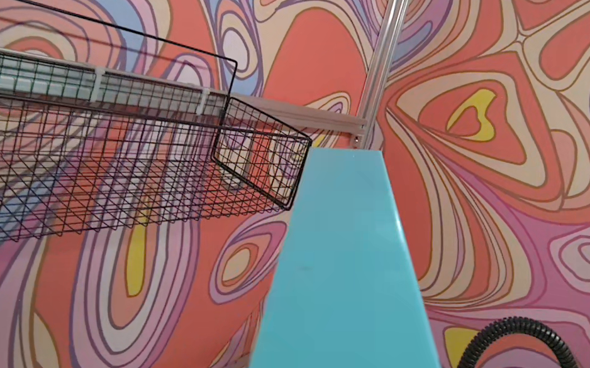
If I'm looking through this camera, how far away is the strip near <338, 324>?
A: 7.8 cm
B: 11.5 cm
A
How far away does the surface at <499, 357> sit from the point where this was shot?
A: 76.5 cm
B: 108.5 cm
A
What's the z-distance of the surface at <100, 151> from the camera?
A: 81.1 cm
B: 52.2 cm
B
Estimate how far from the lens the surface at <56, 360> is.
A: 58.3 cm
B: 33.1 cm
A
